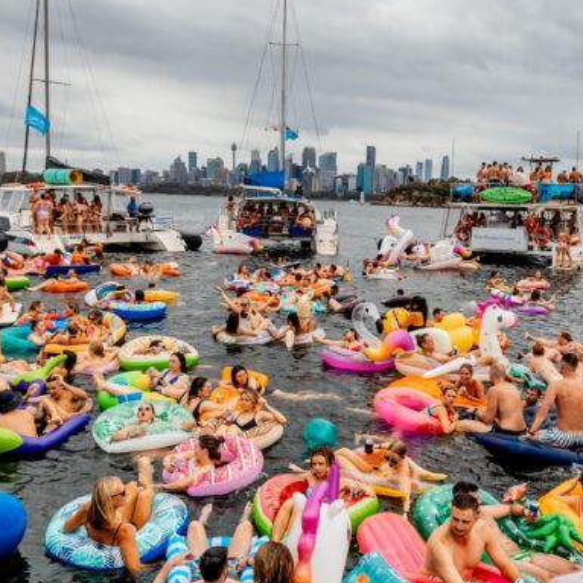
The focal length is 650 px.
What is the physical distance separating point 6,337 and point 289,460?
8603mm

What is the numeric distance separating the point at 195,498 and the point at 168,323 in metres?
10.7

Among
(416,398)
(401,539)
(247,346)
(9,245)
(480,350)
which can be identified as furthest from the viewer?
(9,245)

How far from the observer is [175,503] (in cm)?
760

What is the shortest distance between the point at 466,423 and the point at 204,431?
13.5ft

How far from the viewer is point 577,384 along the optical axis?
8.88 m

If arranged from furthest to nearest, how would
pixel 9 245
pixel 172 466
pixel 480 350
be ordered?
pixel 9 245, pixel 480 350, pixel 172 466

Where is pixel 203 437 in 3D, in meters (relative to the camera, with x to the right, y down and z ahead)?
(-1.14, 1.92, 8.58)

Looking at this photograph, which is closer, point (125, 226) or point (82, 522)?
point (82, 522)

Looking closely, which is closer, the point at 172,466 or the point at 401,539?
the point at 401,539

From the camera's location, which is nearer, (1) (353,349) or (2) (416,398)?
(2) (416,398)

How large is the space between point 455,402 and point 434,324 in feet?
15.8

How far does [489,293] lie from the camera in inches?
1010

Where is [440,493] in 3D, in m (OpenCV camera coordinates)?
(1.83, 2.49, 7.72)

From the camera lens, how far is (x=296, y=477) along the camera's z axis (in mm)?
7935

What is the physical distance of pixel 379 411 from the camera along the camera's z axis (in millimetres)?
11064

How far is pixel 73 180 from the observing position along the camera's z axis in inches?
1230

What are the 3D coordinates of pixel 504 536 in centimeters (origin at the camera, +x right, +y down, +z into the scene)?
(236, 271, 687)

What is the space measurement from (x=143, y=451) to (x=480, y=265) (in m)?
28.2

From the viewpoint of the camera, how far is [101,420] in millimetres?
10073

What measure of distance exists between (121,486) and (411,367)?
7888 millimetres

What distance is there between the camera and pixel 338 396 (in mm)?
12568

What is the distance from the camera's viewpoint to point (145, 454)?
9577 millimetres
